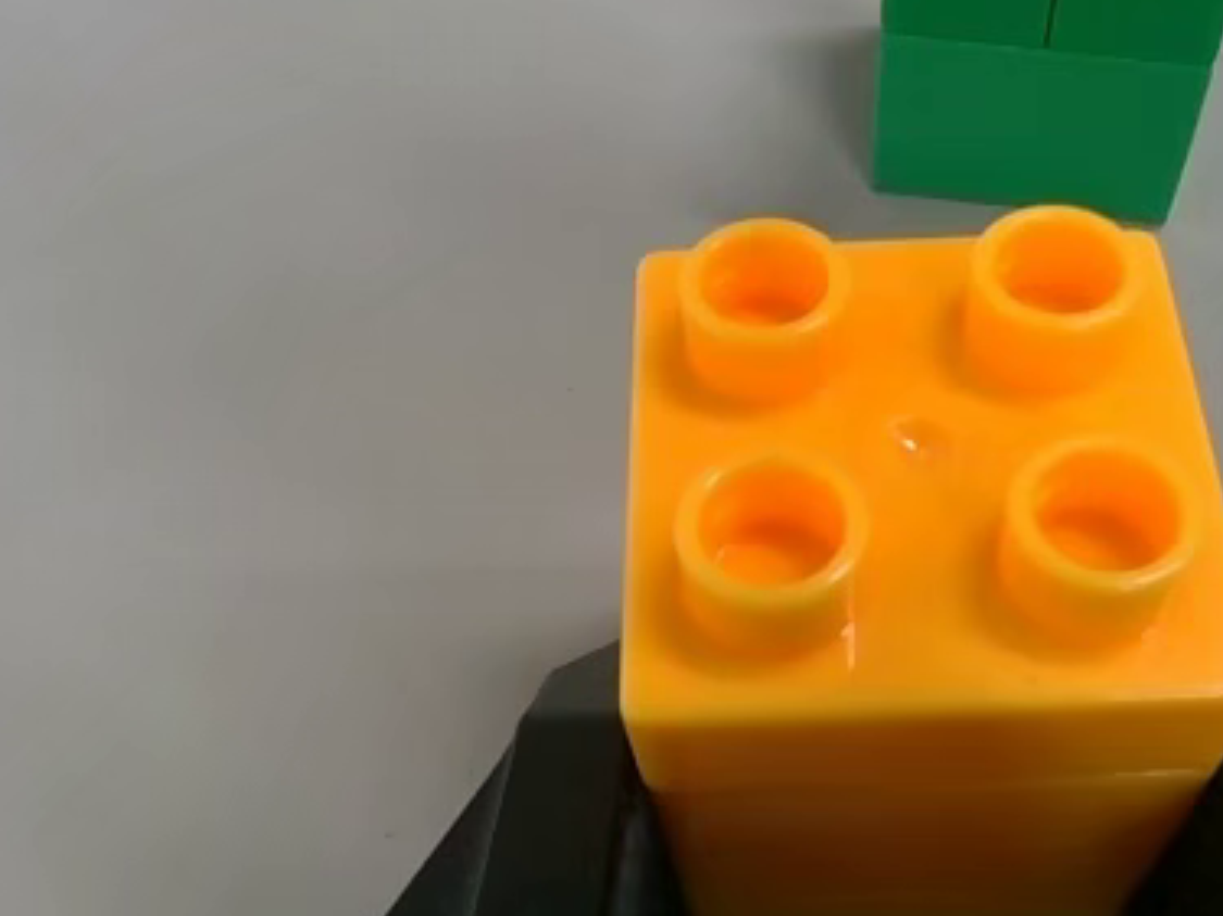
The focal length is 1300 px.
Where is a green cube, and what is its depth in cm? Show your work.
Location: (983, 122)
Edges: (877, 112), (1188, 146)
Size in pixels = sqrt((1188 - 877)**2 + (146 - 112)**2) = 313 px
Physical size ~ 3.1 cm
Distance from the camera = focal length * physical size / size in pixels = 1300 * 3.1 / 313 = 12.9 cm
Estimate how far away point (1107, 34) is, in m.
0.120
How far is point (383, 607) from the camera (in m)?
0.111
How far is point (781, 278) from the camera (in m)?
0.081
